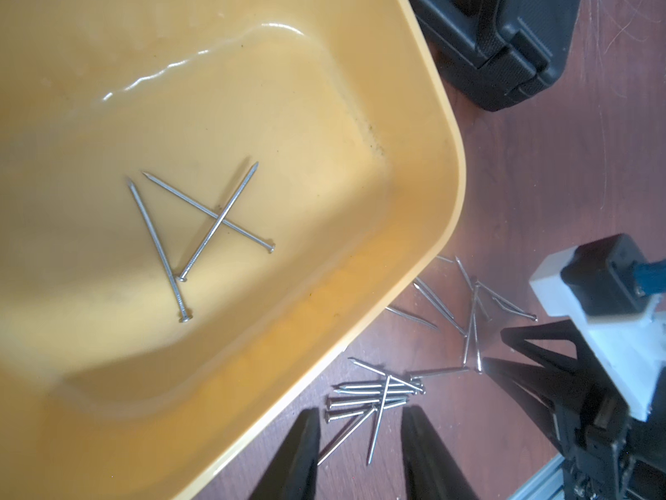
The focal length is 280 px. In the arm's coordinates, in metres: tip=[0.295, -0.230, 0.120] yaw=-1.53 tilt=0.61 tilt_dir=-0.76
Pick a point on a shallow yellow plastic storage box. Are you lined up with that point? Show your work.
Shallow yellow plastic storage box: at (120, 400)
Where the gripper would land if lowered vertically: (326, 371)
Error right in the image: about -0.091 m
Error up in the image: about -0.023 m
Image right, in the arm's axes = (cos(yaw), sin(yaw)) = (cos(-1.53), sin(-1.53)) = (0.041, -0.999)
Image up, in the arm's axes = (-sin(yaw), cos(yaw)) = (0.999, 0.041)
Move = error right * image right + error up * image up = -0.091 * (0.041, -0.999) + (-0.023) * (0.999, 0.041) = (-0.027, 0.090) m
Target = tip + move = (0.295, -0.230) + (-0.027, 0.090) = (0.268, -0.140) m
Distance to move = sqrt((-0.027)^2 + 0.090^2) = 0.094 m
Lined up (within 0.02 m)? 0.094 >= 0.02, so no
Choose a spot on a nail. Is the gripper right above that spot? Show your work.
Nail: at (182, 306)
Where the gripper would land if lowered vertically: (326, 371)
Error right in the image: about -0.061 m
Error up in the image: about 0.022 m
Image right, in the arm's axes = (cos(yaw), sin(yaw)) = (cos(-1.53), sin(-1.53)) = (0.041, -0.999)
Image up, in the arm's axes = (-sin(yaw), cos(yaw)) = (0.999, 0.041)
Move = error right * image right + error up * image up = -0.061 * (0.041, -0.999) + 0.022 * (0.999, 0.041) = (0.019, 0.062) m
Target = tip + move = (0.295, -0.230) + (0.019, 0.062) = (0.314, -0.168) m
Distance to move = sqrt(0.019^2 + 0.062^2) = 0.065 m
Lined up (within 0.02 m)? 0.065 >= 0.02, so no
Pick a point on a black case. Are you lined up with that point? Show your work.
Black case: at (503, 42)
Where the gripper would land if lowered vertically: (326, 371)
Error right in the image: about 0.120 m
Error up in the image: about 0.171 m
Image right, in the arm's axes = (cos(yaw), sin(yaw)) = (cos(-1.53), sin(-1.53)) = (0.041, -0.999)
Image up, in the arm's axes = (-sin(yaw), cos(yaw)) = (0.999, 0.041)
Move = error right * image right + error up * image up = 0.120 * (0.041, -0.999) + 0.171 * (0.999, 0.041) = (0.176, -0.113) m
Target = tip + move = (0.295, -0.230) + (0.176, -0.113) = (0.471, -0.343) m
Distance to move = sqrt(0.176^2 + (-0.113)^2) = 0.209 m
Lined up (within 0.02 m)? 0.209 >= 0.02, so no
